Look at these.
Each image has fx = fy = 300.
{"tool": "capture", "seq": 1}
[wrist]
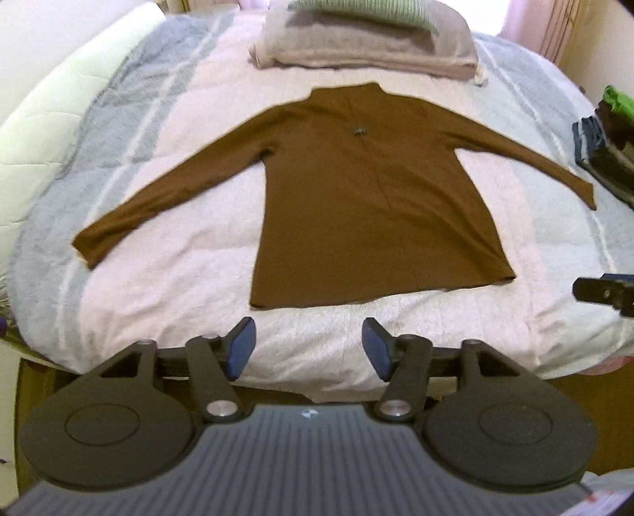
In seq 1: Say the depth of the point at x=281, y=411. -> roughly 6.3 centimeters
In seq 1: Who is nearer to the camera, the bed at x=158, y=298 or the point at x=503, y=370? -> the point at x=503, y=370
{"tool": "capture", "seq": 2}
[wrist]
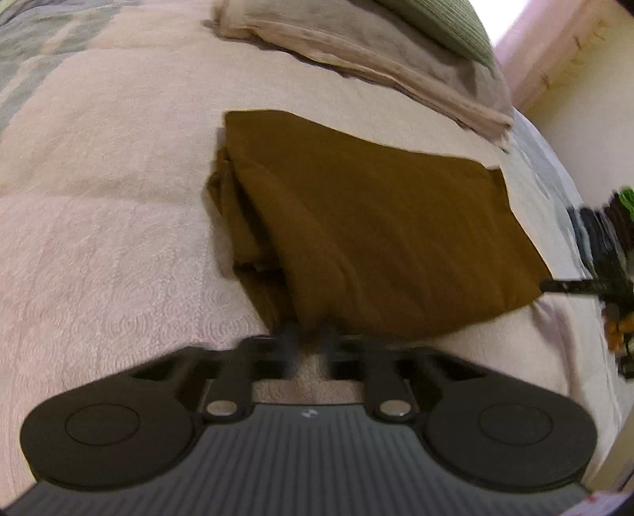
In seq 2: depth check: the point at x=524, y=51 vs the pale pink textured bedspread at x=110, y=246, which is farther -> the point at x=524, y=51
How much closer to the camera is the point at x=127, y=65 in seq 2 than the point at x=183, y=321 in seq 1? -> 18.1 centimeters
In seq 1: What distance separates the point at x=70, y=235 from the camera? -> roughly 51.2 centimeters
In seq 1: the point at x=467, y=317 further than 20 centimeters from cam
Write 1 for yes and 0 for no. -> 1
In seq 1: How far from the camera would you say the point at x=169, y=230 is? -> roughly 50.5 centimeters
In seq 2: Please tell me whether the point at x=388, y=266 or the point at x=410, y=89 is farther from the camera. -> the point at x=410, y=89
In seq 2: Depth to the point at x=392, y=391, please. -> roughly 6.9 centimeters
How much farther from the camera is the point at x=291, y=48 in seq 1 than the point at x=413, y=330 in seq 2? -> 51.2 centimeters
